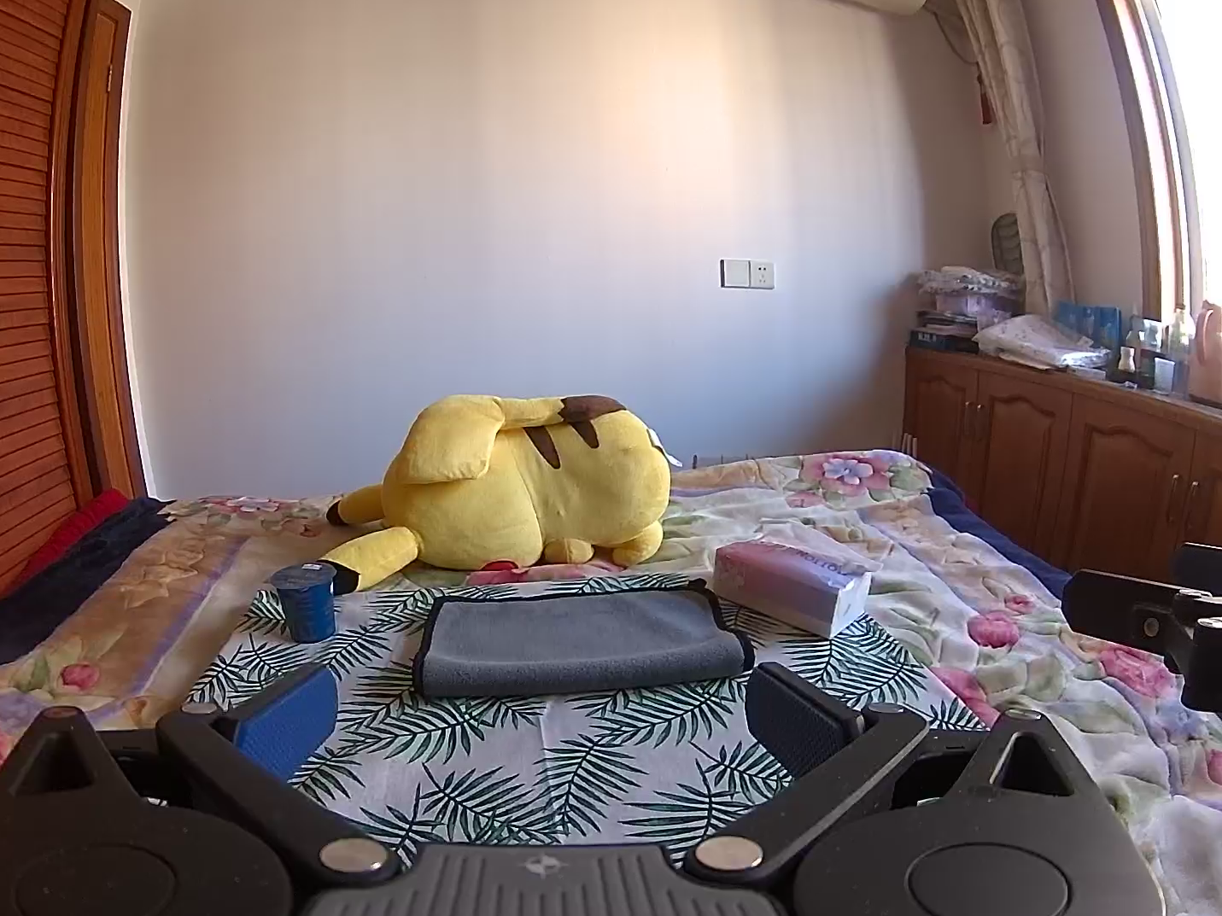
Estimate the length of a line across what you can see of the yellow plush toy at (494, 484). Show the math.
True span ≈ 21.6 cm
Endpoints: (486, 396), (501, 560)
Span in pixels = √((501 - 486)² + (560 - 396)²) = 165 px
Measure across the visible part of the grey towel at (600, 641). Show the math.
True span ≈ 29.4 cm
Endpoints: (420, 649), (742, 635)
Span in pixels = √((742 - 420)² + (649 - 635)²) = 322 px
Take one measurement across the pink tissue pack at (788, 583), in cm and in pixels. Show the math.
True span ≈ 7.8 cm
Endpoints: (779, 619), (799, 547)
Span in pixels = √((799 - 779)² + (619 - 547)²) = 75 px
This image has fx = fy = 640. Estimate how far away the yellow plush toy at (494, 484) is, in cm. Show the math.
Distance from the camera = focal length · true span / span in pixels = 640 · 21.6 / 165 = 83.8 cm
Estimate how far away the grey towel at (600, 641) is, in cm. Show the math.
Distance from the camera = focal length · true span / span in pixels = 640 · 29.4 / 322 = 58.4 cm
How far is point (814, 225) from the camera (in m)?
1.690
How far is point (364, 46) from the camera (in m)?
1.442
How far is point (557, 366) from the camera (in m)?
1.800
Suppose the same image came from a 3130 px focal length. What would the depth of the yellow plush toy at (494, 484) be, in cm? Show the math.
Distance from the camera = focal length · true span / span in pixels = 3130 · 21.6 / 165 = 409.7 cm
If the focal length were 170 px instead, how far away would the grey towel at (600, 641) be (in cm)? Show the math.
Distance from the camera = focal length · true span / span in pixels = 170 · 29.4 / 322 = 15.5 cm
